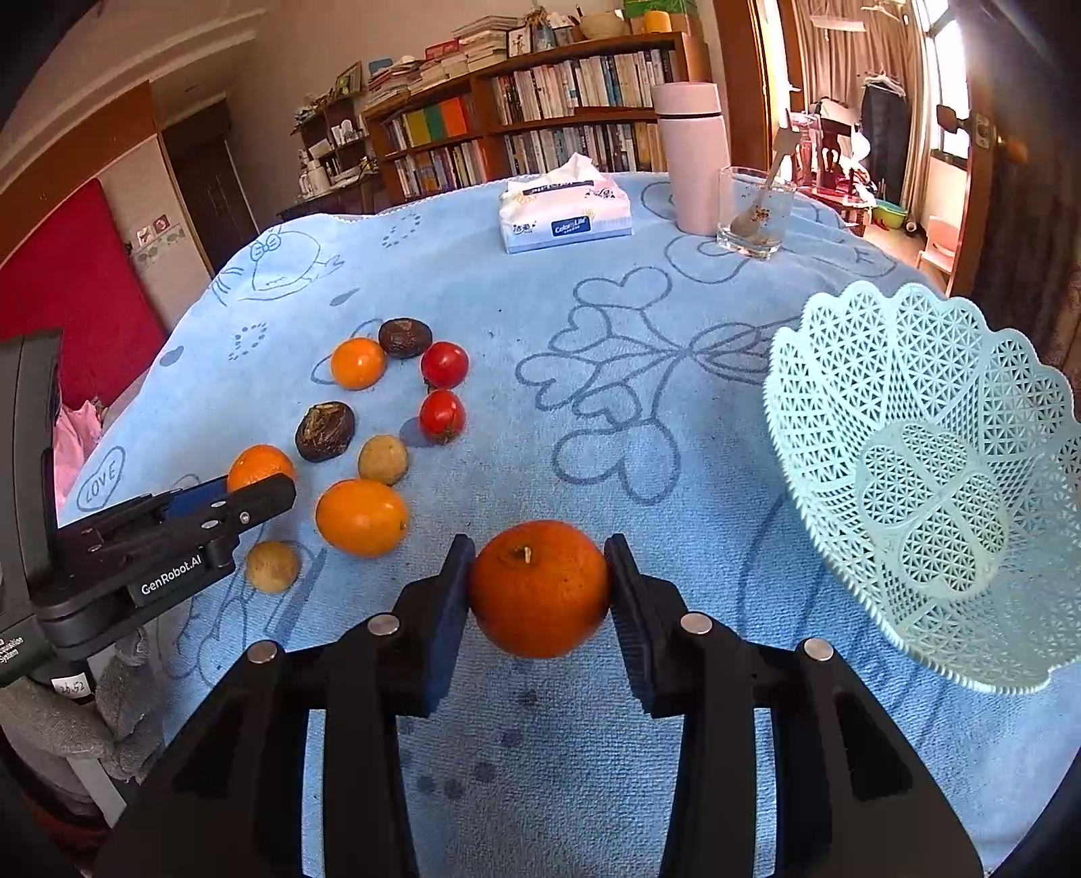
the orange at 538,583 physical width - 1.4 inches
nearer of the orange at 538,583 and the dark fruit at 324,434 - the orange
